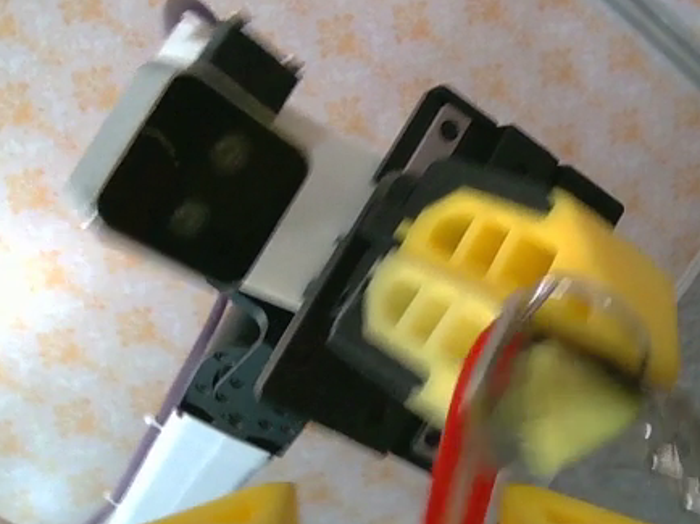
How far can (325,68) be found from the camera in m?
0.764

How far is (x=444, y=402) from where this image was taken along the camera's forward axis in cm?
12.1

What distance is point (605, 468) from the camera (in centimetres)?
70.4

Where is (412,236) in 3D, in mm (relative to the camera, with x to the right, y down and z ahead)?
(15, -6, 149)

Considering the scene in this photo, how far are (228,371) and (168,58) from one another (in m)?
0.157

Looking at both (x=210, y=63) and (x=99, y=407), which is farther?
(x=99, y=407)

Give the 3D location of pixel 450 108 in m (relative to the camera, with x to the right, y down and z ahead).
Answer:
(0.029, -0.044, 0.182)

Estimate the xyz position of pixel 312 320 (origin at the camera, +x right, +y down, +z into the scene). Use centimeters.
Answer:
(-1.0, 1.5, 16.7)

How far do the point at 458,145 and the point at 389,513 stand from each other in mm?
787

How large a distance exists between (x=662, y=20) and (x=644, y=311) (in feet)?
2.628

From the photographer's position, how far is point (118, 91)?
747 millimetres

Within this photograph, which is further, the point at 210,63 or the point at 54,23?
the point at 54,23

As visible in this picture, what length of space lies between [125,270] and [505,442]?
2.390 ft

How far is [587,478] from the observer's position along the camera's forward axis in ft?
2.357

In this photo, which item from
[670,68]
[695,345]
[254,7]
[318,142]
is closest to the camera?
[318,142]

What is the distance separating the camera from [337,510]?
33.85 inches

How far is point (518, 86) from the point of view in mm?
789

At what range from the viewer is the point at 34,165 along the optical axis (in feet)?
2.470

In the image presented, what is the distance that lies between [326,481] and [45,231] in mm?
471

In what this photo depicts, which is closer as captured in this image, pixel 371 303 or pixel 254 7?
pixel 371 303

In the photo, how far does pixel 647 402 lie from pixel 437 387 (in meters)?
0.039

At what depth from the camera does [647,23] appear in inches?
30.33

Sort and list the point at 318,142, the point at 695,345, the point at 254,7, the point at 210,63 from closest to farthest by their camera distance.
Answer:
the point at 210,63 < the point at 318,142 < the point at 695,345 < the point at 254,7
